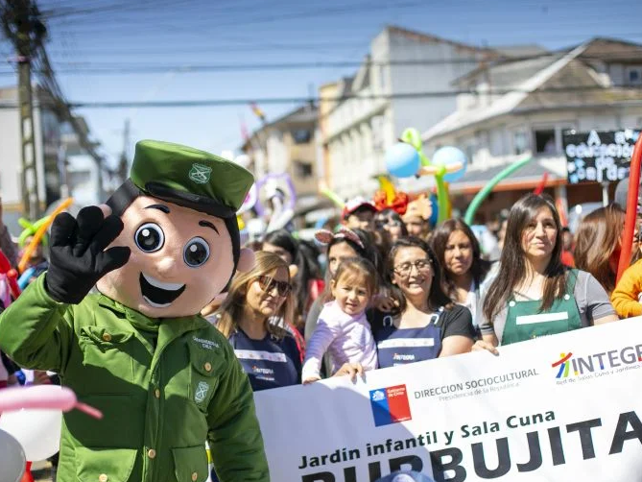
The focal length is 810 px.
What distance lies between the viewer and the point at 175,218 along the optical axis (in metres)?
2.95

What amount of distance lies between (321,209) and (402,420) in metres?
49.9

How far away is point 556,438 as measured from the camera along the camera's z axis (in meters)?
3.95

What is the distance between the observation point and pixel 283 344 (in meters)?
4.14

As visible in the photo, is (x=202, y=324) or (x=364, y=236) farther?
(x=364, y=236)

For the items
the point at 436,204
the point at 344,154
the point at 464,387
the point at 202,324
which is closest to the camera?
the point at 202,324

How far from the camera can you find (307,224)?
182ft

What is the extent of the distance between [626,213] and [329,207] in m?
45.6

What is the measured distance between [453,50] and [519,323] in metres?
40.8

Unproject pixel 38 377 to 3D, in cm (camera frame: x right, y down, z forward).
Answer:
(-176, 86, 510)

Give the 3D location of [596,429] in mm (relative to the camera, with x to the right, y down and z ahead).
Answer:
(1366, 935, 3966)

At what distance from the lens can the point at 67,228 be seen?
2.55m

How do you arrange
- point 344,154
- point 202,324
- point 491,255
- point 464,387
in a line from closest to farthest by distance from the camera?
1. point 202,324
2. point 464,387
3. point 491,255
4. point 344,154

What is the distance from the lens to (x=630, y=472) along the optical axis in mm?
3934

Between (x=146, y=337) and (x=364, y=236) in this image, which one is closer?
(x=146, y=337)

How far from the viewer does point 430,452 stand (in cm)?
390

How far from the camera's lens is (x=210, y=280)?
3015 millimetres

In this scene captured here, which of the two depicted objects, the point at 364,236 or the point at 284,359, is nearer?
the point at 284,359

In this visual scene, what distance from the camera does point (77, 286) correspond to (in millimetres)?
2519

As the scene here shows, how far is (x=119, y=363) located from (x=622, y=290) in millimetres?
2937

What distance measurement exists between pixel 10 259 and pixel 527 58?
58.7 ft

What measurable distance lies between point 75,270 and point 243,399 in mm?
980

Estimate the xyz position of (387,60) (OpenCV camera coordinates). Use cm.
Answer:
(342, -930, 4163)
